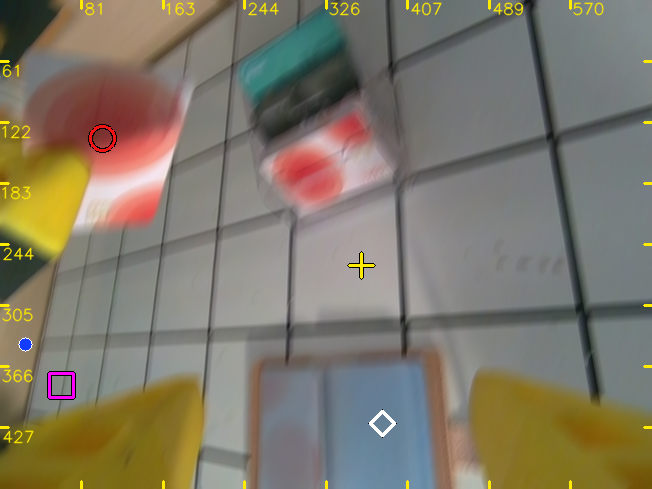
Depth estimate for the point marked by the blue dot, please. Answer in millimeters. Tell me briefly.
662 millimetres or so.
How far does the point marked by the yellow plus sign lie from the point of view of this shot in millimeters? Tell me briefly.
It's roughly 291 millimetres from the lens.
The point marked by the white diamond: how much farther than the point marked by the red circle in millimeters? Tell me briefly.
92 millimetres.
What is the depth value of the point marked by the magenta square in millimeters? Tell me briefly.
Depth: 536 millimetres.
